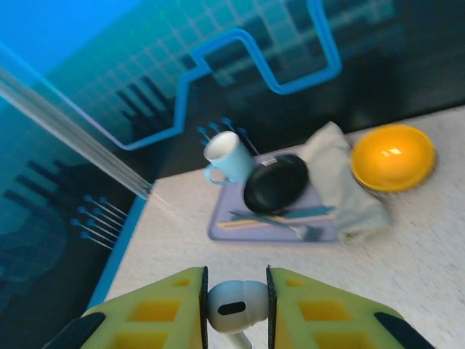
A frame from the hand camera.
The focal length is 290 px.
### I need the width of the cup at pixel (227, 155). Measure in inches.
Around 4.0 in, I'd say.

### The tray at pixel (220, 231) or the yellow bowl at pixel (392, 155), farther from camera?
The tray.

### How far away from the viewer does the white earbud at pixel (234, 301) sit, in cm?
It's roughly 8.0 cm from the lens.

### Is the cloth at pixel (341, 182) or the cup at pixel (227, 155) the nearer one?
Should be the cloth.

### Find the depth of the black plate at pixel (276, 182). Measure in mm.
Close to 603 mm.

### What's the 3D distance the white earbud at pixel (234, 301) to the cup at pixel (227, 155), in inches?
Around 20.5 in.

